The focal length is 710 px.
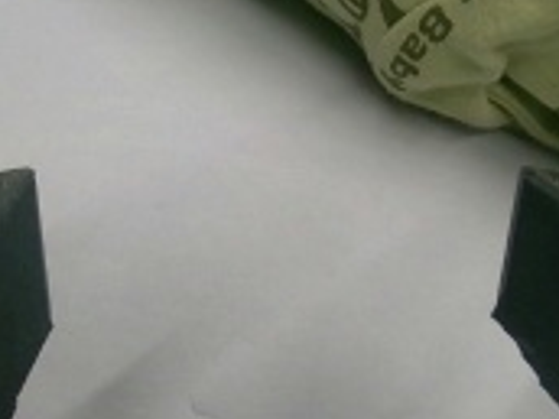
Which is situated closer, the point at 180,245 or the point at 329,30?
the point at 180,245

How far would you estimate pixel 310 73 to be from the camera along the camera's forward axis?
176 mm

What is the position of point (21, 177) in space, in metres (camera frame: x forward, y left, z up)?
(0.092, 0.034, 0.004)

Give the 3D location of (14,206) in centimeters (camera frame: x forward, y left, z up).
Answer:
(8.7, 3.3, 0.0)

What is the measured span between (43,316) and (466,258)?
90mm

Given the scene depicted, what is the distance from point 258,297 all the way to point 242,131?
0.141 feet

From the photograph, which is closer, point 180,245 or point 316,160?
point 180,245

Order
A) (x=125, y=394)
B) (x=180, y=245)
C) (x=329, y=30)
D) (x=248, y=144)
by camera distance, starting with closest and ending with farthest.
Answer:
(x=125, y=394), (x=180, y=245), (x=248, y=144), (x=329, y=30)

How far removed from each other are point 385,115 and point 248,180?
1.65 inches

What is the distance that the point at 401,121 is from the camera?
17.2 centimetres

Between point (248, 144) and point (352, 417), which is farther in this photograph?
point (248, 144)

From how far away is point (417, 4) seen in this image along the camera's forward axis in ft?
0.486

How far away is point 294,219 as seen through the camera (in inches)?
5.78

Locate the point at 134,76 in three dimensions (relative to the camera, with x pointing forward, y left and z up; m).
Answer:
(0.163, 0.033, 0.030)

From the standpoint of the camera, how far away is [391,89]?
0.542 ft

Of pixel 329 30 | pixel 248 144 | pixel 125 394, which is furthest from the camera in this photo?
pixel 329 30

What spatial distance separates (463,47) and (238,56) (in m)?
0.054

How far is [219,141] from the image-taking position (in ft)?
0.511

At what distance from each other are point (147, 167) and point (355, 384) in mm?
61

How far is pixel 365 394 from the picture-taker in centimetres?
12.5

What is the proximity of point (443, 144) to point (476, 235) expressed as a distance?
26mm

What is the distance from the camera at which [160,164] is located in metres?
0.148

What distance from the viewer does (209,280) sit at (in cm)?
13.3
